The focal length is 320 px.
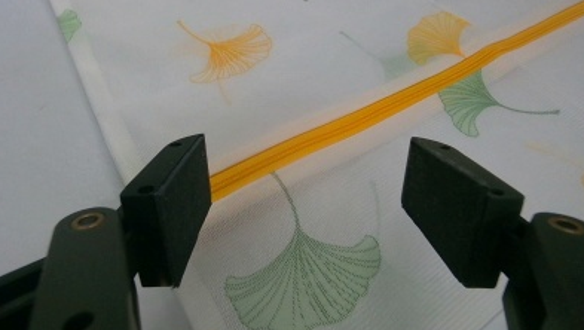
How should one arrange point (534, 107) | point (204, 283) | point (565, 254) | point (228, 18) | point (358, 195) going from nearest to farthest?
point (565, 254) → point (204, 283) → point (358, 195) → point (534, 107) → point (228, 18)

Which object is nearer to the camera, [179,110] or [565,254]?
[565,254]

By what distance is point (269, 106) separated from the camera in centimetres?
16.4

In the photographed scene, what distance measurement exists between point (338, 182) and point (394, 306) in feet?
0.178

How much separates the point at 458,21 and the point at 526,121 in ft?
0.261

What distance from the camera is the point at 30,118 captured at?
0.499 ft

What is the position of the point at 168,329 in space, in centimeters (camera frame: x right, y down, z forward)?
(-4.2, 5.7, 10.9)

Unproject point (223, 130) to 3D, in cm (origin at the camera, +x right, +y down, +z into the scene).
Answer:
(-3.3, -1.7, 15.5)

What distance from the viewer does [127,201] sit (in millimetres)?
71

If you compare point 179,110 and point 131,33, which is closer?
point 179,110

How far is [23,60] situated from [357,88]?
0.182m

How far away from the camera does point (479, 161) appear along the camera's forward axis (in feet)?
0.505

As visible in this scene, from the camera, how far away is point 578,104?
17.7 cm

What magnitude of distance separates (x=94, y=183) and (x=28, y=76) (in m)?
0.082

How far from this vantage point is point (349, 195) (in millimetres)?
141

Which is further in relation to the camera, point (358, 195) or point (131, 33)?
point (131, 33)

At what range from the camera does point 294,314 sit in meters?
0.114

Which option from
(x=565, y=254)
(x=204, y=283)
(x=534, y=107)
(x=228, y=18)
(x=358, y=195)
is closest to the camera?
(x=565, y=254)

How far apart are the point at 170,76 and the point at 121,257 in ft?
0.438

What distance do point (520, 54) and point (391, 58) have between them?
0.080 m

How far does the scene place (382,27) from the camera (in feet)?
0.658

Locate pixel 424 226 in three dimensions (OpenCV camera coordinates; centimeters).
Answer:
(3.9, 1.8, 9.6)

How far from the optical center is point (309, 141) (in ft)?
0.506
